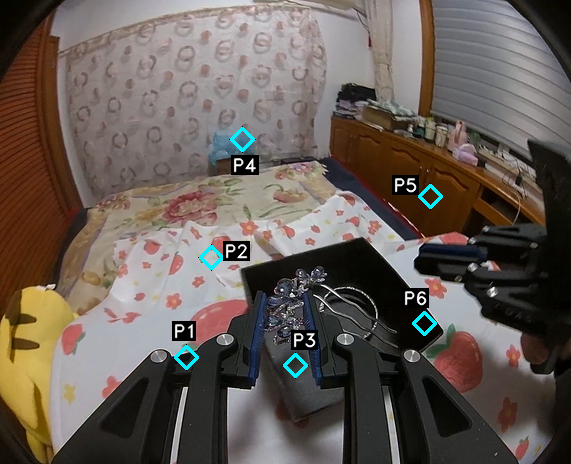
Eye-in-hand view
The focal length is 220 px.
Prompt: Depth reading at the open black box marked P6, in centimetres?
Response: About 14.7 centimeters

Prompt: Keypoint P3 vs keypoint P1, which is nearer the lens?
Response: Keypoint P1

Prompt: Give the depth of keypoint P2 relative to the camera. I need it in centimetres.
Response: About 64.4 centimeters

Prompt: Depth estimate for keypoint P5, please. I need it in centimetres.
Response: About 114.6 centimeters

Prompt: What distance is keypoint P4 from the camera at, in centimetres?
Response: About 170.9 centimeters

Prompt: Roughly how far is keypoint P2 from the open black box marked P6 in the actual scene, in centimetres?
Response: About 60.2 centimeters

